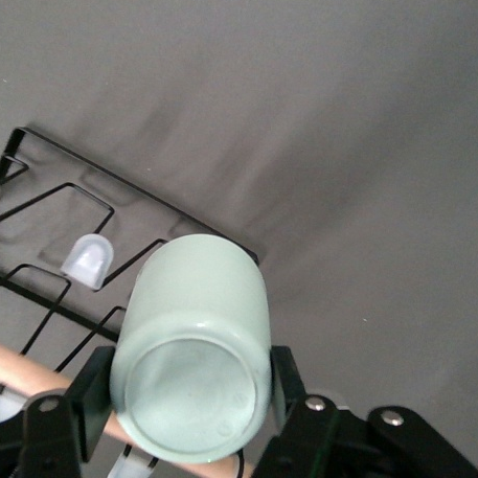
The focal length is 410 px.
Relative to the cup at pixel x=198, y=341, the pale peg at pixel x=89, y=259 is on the left in the image.
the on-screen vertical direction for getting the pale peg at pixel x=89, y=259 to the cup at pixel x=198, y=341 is down
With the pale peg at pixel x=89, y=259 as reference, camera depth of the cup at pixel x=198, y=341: closer.
